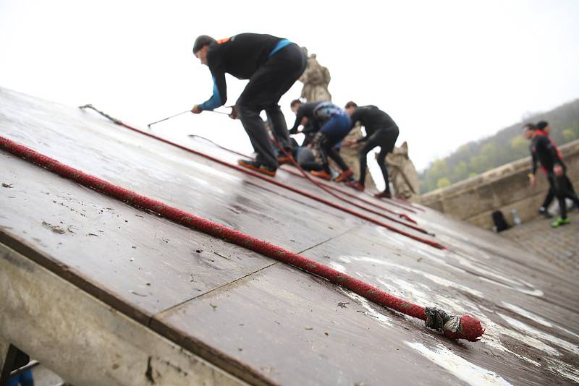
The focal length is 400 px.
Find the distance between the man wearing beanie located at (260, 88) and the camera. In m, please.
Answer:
3.30
